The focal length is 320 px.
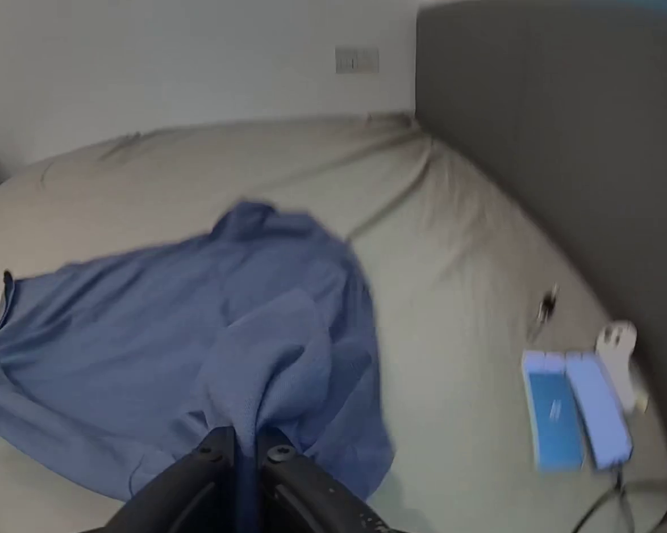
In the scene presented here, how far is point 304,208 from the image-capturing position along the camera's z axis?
24.62 inches

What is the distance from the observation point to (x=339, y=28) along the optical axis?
1.073m

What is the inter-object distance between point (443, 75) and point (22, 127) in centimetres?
191.8

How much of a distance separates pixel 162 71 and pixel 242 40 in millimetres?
362

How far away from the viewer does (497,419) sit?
30.2 centimetres

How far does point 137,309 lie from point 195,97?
1.158 meters

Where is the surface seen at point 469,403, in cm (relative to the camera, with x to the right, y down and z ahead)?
(15.4, 14.2, 31.7)

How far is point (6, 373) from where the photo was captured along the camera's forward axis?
24.3 cm

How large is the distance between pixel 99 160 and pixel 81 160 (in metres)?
0.129

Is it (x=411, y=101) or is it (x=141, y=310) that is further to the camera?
(x=411, y=101)

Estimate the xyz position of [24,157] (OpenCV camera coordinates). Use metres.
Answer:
(-1.596, -0.652, 1.104)

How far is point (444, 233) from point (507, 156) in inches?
12.40

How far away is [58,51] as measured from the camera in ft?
2.815

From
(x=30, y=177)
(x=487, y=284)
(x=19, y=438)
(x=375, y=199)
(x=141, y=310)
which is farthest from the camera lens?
(x=30, y=177)

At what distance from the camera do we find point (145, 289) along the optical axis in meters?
0.399

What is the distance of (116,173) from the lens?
33.14 inches

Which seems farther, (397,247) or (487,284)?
(397,247)

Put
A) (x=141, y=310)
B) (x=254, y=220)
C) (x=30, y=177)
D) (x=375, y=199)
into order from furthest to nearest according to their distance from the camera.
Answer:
1. (x=30, y=177)
2. (x=375, y=199)
3. (x=254, y=220)
4. (x=141, y=310)

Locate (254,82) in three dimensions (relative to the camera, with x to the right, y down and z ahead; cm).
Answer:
(-28.4, -76.4, 116.9)

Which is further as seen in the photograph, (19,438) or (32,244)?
(32,244)

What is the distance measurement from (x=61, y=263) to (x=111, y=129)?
41.81 inches

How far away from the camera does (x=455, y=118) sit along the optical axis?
0.916 m

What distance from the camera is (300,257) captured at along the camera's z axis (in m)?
0.468
